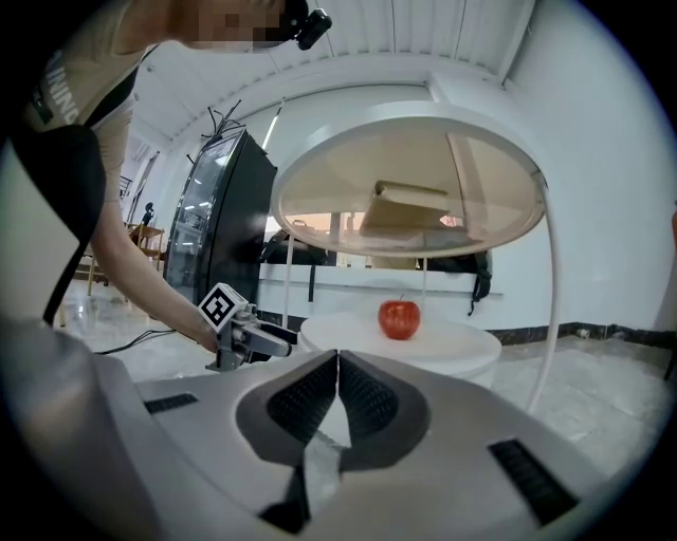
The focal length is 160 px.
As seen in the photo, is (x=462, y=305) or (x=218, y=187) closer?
(x=218, y=187)

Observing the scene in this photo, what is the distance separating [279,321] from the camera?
2.944ft

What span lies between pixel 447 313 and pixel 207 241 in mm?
1178

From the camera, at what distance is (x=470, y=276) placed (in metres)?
0.68

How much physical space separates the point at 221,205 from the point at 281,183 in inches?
25.63

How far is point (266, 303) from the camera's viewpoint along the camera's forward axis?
921 mm

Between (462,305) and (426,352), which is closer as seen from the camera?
(426,352)

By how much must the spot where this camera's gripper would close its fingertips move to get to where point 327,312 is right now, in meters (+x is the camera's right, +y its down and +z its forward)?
(-0.063, 0.167, 0.732)

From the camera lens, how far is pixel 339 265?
92.2 cm

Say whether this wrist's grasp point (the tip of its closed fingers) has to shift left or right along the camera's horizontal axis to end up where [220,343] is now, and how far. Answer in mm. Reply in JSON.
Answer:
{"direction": "left", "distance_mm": 206}

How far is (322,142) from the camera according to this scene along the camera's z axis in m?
0.13

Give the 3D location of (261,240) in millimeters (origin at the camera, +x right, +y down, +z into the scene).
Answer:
(-491, -193, 932)

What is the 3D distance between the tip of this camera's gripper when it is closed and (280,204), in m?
0.25

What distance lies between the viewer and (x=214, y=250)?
1.984ft

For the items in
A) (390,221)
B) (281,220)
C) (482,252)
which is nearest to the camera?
(281,220)

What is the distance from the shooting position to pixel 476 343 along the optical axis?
0.23m

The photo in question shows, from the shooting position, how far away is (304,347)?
25.3 cm

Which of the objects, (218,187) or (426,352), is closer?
(426,352)

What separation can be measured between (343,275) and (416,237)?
43.7 cm

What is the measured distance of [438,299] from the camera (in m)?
0.72

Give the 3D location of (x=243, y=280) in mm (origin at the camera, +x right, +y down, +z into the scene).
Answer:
(-536, 52, 810)

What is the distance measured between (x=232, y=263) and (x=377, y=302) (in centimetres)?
76.0

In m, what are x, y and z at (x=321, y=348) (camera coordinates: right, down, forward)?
(-0.028, 0.113, 0.221)

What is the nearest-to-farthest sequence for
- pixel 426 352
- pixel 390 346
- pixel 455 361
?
pixel 455 361, pixel 426 352, pixel 390 346

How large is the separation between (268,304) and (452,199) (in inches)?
39.15

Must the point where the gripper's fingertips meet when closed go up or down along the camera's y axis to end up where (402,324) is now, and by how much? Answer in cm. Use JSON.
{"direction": "down", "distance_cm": 3.9}

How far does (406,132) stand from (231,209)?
2.737ft
